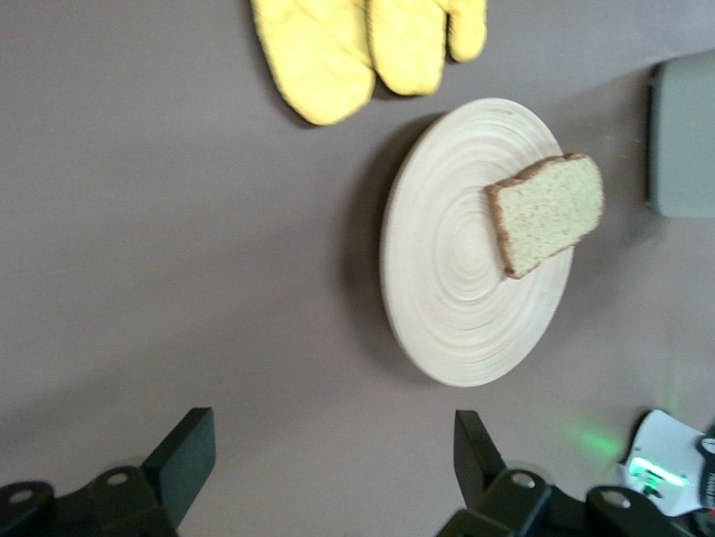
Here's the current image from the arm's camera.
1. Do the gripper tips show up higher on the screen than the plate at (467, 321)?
no
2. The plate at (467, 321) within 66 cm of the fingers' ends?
yes
